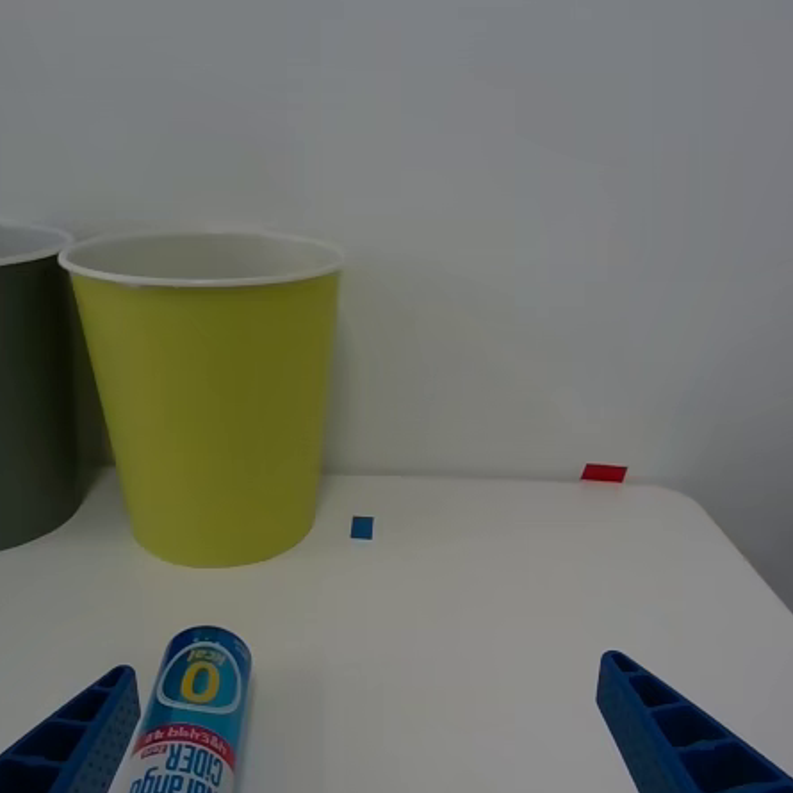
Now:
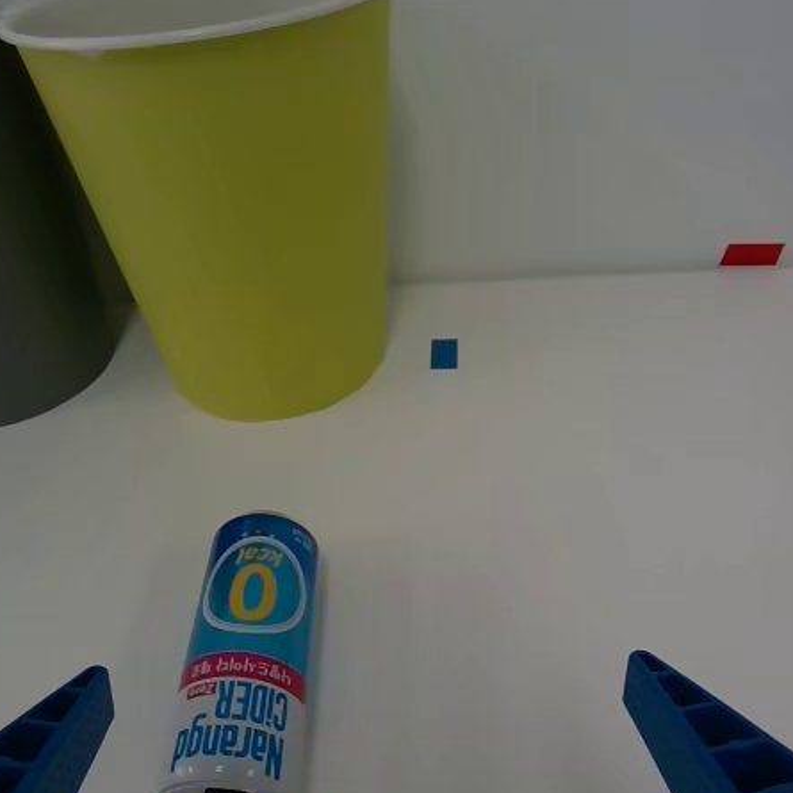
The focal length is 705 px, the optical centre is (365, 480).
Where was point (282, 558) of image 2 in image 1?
[225, 660]
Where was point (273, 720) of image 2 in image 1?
[211, 777]
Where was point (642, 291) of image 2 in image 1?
[521, 493]
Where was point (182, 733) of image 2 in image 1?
[136, 782]
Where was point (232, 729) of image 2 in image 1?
[178, 778]
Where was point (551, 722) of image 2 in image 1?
out of view
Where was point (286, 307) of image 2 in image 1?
[241, 475]
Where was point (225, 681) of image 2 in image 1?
[174, 744]
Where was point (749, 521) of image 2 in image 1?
[592, 664]
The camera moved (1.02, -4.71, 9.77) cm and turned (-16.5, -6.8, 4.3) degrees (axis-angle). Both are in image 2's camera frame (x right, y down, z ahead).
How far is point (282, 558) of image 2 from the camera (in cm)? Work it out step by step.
In image 1: (225, 660)
Lens distortion: small
With the camera's turn undone = (225, 660) rotated by (16.5, 6.8, -4.3) degrees = (320, 458)
Disparity in y = 458 - 558 = -100 px
Pixels from centre = 458 - 480 = -22 px
Depth = (focal length * move down - pixels from centre * move ahead) / disparity = (705 * (-4.71) - (-22) * 9.77) / (-100) = (-3320.55 - (-214.94)) / (-100) = -3105.61 / (-100) = 31.1 cm
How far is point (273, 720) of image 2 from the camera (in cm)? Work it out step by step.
In image 1: (211, 777)
Lens distortion: small
With the camera's turn undone = (211, 777) rotated by (16.5, 6.8, -4.3) degrees = (319, 562)
Disparity in y = 562 - 720 = -158 px
Pixels from centre = 562 - 480 = 82 px
Depth = (focal length * move down - pixels from centre * move ahead) / disparity = (705 * (-4.71) - 82 * 9.77) / (-158) = (-3320.55 - 801.14) / (-158) = -4121.69 / (-158) = 26.1 cm
